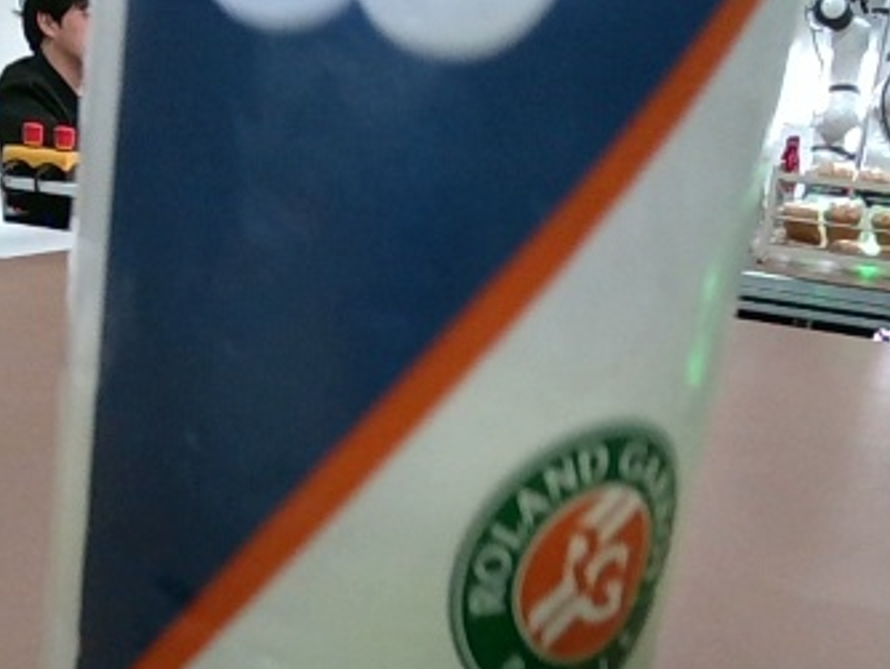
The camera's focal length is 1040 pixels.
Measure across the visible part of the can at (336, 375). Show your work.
Real size ≈ 6.1 cm
Endpoints: (72, 355), (704, 405)
Size in the image = √((704 − 72)² + (405 − 355)²) = 634 px
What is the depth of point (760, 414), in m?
0.692
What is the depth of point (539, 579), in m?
0.095
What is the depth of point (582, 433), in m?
0.092
